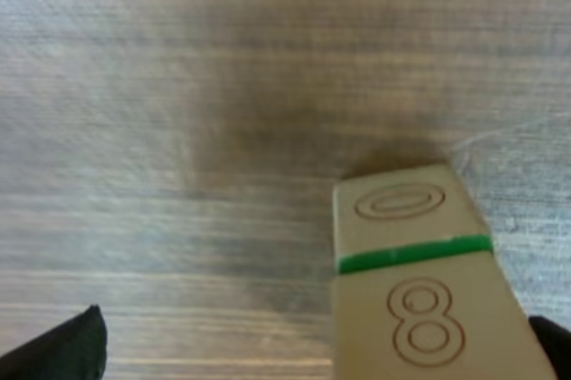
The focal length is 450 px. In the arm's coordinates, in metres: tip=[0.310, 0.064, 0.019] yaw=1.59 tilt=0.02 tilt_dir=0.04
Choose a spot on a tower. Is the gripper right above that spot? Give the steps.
Tower: pixel (419, 286)
Spot straight below the gripper: (312, 250)
Gap right in the image ≈ 0.019 m
Gap up in the image ≈ 0.020 m (measured in the arm's xy plane; from this camera angle, the point appears below the landing spot)
Image right, in the arm's axes = (cos(yaw), sin(yaw)) = (cos(1.59), sin(1.59)) = (-0.019, 1.000)
Image up, in the arm's axes = (-sin(yaw), cos(yaw)) = (-1.000, -0.019)
Move = gap right · image right + gap up · image up = 0.019 · (-0.019, 1.000) + 0.020 · (-1.000, -0.019) = (-0.020, 0.019) m
Goal = tip + move = (0.310, 0.064) + (-0.020, 0.019) = (0.290, 0.083) m
Length of the move = √((-0.020)² + 0.019²) = 0.028 m
Lined up (within 0.02 m)? 0.028 ≥ 0.02, so no
